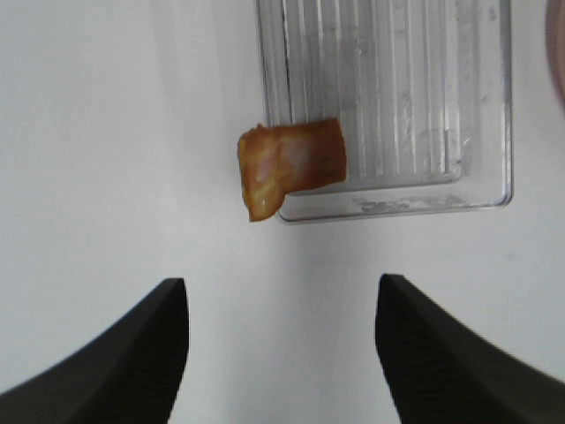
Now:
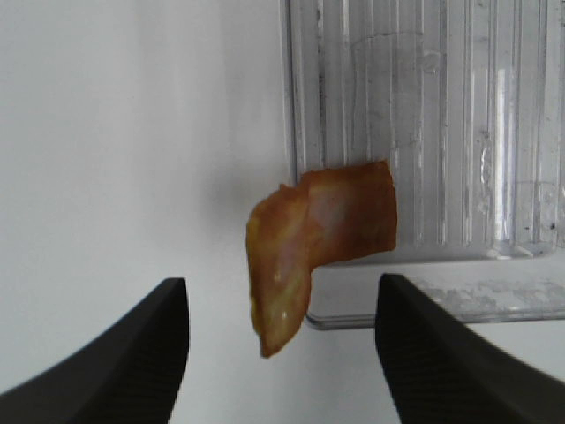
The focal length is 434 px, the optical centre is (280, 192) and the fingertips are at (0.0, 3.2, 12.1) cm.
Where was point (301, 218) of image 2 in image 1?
[273, 149]
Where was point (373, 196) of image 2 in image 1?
[328, 143]
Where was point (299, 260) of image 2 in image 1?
[273, 174]
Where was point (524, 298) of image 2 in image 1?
[429, 203]
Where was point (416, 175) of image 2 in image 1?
[358, 128]
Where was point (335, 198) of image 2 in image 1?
[301, 145]
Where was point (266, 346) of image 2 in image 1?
[252, 215]
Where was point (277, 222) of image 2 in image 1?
[256, 146]
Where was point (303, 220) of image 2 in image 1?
[275, 151]
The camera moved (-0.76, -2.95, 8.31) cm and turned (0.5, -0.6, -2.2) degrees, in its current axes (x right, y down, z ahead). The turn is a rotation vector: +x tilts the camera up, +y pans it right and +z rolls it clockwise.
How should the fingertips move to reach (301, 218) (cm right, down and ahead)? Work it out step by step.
Match in image 1: (273, 149)
Lens distortion: small
Without the rotation = (273, 149) rotated by (-0.5, 0.6, 2.2) degrees = (279, 153)
Shift in y = 153 − 218 = -65 px
Pixels from centre = 153 − 192 = -39 px
Depth = (focal length × move down − pixels from centre × move ahead) ÷ shift = (434 × (-2.95) − (-39) × 8.31) ÷ (-65) = (-1280.3 − (-324.09)) ÷ (-65) = -956.21 ÷ (-65) = 14.7 cm
Right of the camera = (x − centre x) × depth ÷ focal length = (301 − 280) × 14.7 ÷ 434 = 0.7 cm
Down from the camera = (y − centre y) × depth ÷ focal length = (218 − 192) × 14.7 ÷ 434 = 0.9 cm
From the fingertips = (right, down, depth) − fingertips = (0.7, 0.9, 14.7) − (0.0, 3.2, 12.1) = (0.7, -2.3, 2.6) cm
Would the fingertips close on that exact spot? no
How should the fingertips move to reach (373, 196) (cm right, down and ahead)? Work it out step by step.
Match in image 1: (328, 143)
Lens distortion: small
Without the rotation = (328, 143) rotated by (-0.5, 0.6, 2.2) degrees = (334, 149)
Shift in y = 149 − 196 = -47 px
Pixels from centre = 149 − 192 = -43 px
Depth = (focal length × move down − pixels from centre × move ahead) ÷ shift = (434 × (-2.95) − (-43) × 8.31) ÷ (-47) = (-1280.3 − (-357.33)) ÷ (-47) = -922.97 ÷ (-47) = 19.6 cm
Right of the camera = (x − centre x) × depth ÷ focal length = (373 − 280) × 19.6 ÷ 434 = 4.2 cm
Down from the camera = (y − centre y) × depth ÷ focal length = (196 − 192) × 19.6 ÷ 434 = 0.2 cm
From the fingertips = (right, down, depth) − fingertips = (4.2, 0.2, 19.6) − (0.0, 3.2, 12.1) = (4.2, -3.0, 7.5) cm
Would the fingertips close on that exact spot? no
